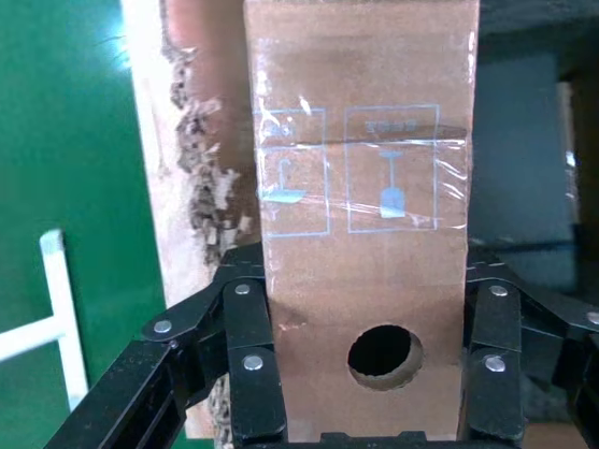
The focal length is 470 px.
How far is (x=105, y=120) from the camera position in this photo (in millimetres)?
595

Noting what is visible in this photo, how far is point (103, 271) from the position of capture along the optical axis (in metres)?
0.621

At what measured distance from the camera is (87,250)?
0.619 meters

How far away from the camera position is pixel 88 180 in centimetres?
61.0

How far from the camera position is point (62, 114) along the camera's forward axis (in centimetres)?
59.7

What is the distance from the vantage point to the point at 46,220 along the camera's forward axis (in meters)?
0.618
